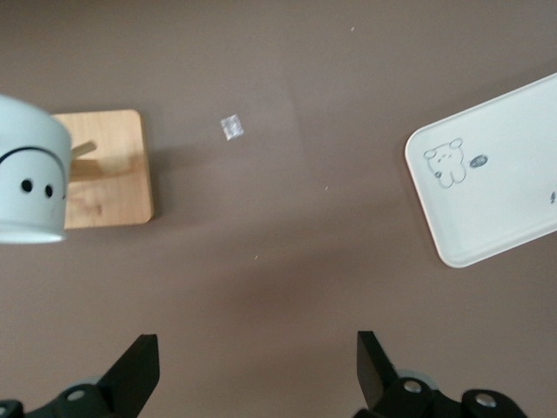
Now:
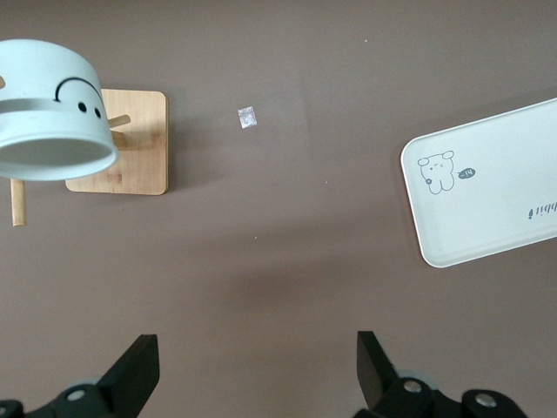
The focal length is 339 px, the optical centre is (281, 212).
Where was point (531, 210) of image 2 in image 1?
[553, 193]
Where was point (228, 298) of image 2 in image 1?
[233, 326]
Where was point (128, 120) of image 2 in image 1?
[93, 147]
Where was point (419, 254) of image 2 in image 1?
[435, 255]
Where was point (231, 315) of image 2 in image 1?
[239, 344]
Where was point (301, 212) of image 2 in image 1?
[303, 224]
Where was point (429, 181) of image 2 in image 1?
[438, 174]
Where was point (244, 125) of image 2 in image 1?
[229, 136]
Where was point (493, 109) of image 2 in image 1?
[499, 88]
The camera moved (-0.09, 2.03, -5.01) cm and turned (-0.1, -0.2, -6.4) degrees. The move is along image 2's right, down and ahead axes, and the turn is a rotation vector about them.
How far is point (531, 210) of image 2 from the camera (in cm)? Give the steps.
In image 1: (553, 193)
Lens distortion: small
With the camera's turn undone = (553, 193) rotated by (0.1, 0.2, 6.4) degrees = (555, 223)
Parallax in x = 555 - 531 = 24 px
Pixels from centre = 555 - 281 = 274 px
Depth = (focal length × move right - pixels from centre × move ahead) / parallax = (339 × (-0.09) - 274 × (-5.01)) / 24 = (-30.51 - (-1372.74)) / 24 = 1342.23 / 24 = 55.9 cm
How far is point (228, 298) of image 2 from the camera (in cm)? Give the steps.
In image 1: (233, 326)
Lens distortion: small
With the camera's turn undone = (233, 326) rotated by (0.1, 0.2, 6.4) degrees = (222, 319)
Parallax in y = 319 - 298 = 21 px
Pixels from centre = 319 - 212 = 107 px
Depth = (focal length × move down - pixels from centre × move ahead) / parallax = (339 × 2.03 - 107 × (-5.01)) / 21 = (688.17 - (-536.07)) / 21 = 1224.24 / 21 = 58.3 cm
